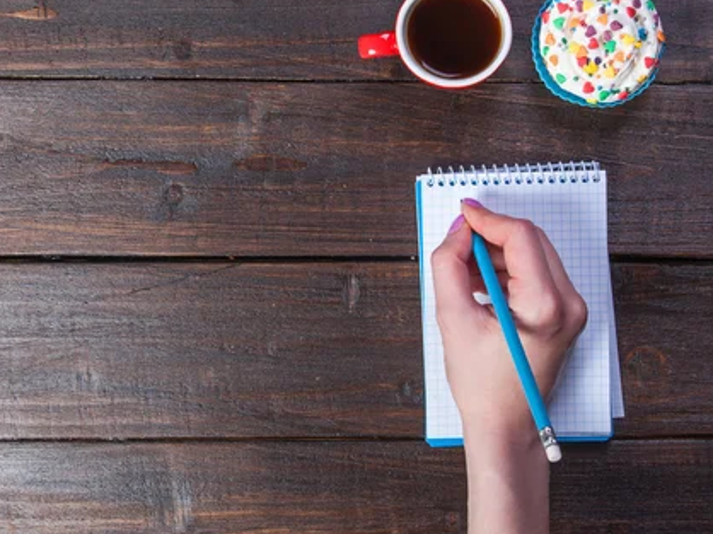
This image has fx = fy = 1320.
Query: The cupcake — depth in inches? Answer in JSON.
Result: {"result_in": 34.7}
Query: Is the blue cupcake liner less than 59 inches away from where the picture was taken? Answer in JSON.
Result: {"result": true}
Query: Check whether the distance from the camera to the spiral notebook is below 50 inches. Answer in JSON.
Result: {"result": true}
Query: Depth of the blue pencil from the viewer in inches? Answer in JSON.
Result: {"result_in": 33.4}
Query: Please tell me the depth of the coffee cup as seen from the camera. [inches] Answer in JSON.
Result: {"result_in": 35.9}
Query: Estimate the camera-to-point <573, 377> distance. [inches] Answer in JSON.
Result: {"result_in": 36.5}
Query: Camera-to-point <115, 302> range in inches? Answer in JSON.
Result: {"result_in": 37.4}
